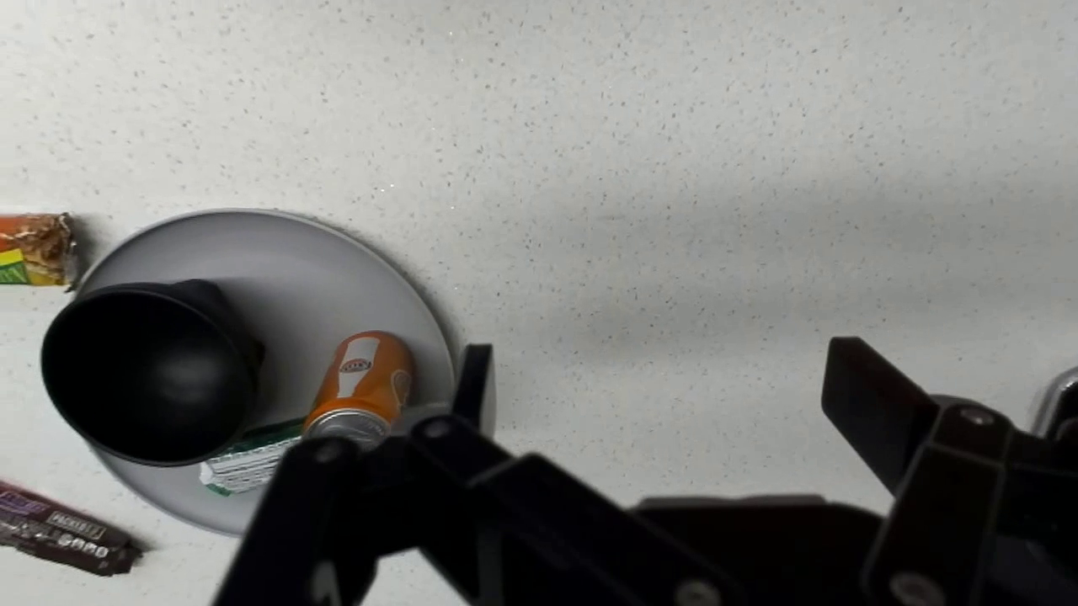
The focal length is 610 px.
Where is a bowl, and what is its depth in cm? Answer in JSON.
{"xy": [152, 354], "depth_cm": 41.8}
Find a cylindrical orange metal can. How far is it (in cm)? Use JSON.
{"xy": [360, 401], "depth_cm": 35.1}
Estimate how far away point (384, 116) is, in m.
0.389
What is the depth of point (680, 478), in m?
0.513
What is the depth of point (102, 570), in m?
0.468
